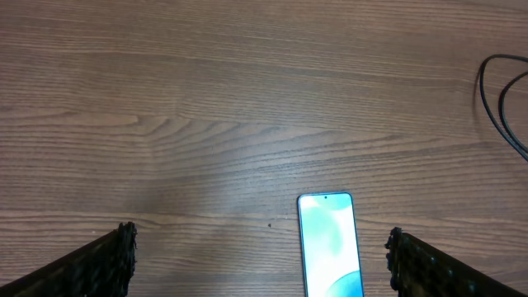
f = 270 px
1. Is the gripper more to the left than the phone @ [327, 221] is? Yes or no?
Yes
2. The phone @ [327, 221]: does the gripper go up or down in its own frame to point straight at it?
Down.
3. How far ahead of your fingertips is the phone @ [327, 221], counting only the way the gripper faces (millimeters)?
Approx. 202mm.
